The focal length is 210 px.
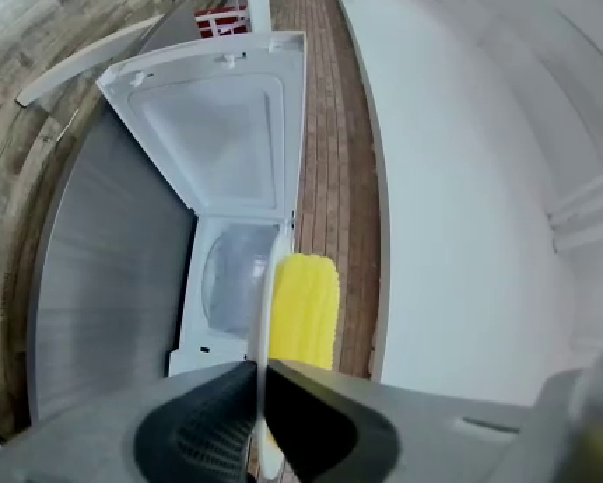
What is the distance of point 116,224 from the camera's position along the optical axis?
0.227m

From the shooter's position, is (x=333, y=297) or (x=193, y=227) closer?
(x=333, y=297)

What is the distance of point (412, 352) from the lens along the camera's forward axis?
770 millimetres

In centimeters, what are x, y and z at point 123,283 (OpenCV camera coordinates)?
(-26.6, 6.0, 24.4)

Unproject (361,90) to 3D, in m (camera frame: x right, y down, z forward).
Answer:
(0.434, -1.016, 1.289)

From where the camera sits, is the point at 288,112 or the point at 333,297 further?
the point at 288,112

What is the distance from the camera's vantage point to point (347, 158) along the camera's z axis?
1122 millimetres

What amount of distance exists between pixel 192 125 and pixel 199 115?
21 mm

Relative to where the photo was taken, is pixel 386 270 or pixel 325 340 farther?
pixel 386 270

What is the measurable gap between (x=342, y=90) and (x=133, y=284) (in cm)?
157.1

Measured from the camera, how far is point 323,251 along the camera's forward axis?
97.8 centimetres

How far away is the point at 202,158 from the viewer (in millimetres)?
297

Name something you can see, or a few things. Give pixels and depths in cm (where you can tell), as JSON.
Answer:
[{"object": "corn", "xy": [307, 311], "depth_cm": 13.7}, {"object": "plate", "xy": [262, 305]}]

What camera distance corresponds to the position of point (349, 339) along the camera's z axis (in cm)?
88.3

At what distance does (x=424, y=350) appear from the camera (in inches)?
30.50

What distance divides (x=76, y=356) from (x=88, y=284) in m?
0.095

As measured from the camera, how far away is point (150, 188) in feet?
0.979

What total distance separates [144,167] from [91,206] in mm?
122
